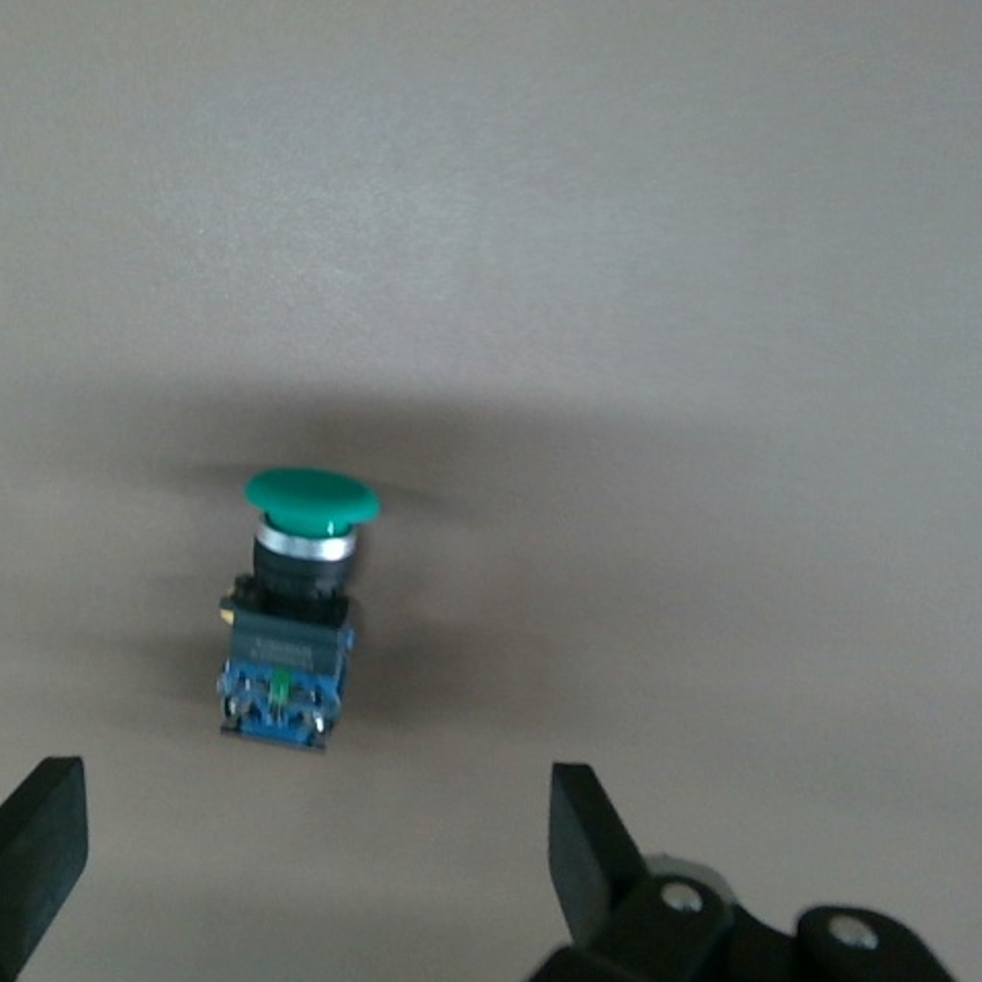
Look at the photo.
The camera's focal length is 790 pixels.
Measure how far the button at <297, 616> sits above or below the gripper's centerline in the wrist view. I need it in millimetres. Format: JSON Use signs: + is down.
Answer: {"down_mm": -16}
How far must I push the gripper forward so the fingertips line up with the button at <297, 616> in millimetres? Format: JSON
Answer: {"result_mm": 69}
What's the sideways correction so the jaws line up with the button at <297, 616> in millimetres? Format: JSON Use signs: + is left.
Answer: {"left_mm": 12}
